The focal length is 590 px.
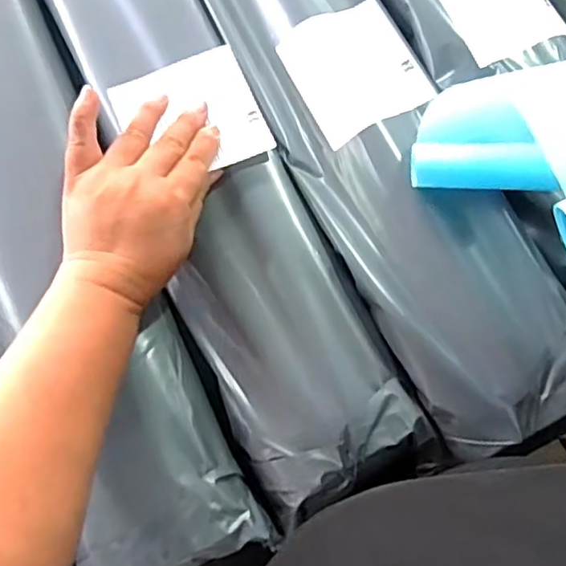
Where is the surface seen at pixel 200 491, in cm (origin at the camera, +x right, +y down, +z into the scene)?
(-5.2, 13.8, 43.4)

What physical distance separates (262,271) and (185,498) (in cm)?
15.9

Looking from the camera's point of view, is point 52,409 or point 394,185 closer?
point 52,409

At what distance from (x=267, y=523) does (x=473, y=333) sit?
0.202 metres

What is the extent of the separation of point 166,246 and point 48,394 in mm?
111

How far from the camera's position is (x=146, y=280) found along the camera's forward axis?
404 mm

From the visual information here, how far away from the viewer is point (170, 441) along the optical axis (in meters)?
0.444

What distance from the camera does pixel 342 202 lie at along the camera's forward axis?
0.432m

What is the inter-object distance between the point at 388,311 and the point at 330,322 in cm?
4.3

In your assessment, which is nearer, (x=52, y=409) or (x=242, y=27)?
(x=52, y=409)

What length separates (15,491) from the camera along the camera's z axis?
0.326 metres

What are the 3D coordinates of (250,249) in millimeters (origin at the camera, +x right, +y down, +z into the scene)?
(-21, -27, 436)

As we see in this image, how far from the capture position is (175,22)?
47.0cm

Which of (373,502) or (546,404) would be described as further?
(546,404)

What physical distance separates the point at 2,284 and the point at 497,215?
14.82 inches

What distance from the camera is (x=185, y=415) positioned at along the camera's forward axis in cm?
44.9

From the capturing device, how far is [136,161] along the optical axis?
402mm

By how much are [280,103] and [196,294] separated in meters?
0.158

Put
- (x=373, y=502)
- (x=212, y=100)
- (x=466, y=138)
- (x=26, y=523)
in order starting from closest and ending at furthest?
1. (x=373, y=502)
2. (x=26, y=523)
3. (x=466, y=138)
4. (x=212, y=100)

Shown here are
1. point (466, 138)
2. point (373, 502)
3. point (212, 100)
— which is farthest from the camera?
point (212, 100)

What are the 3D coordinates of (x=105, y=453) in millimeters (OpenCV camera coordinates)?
(-118, 113, 446)

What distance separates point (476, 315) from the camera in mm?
402

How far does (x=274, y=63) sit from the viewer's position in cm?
45.4
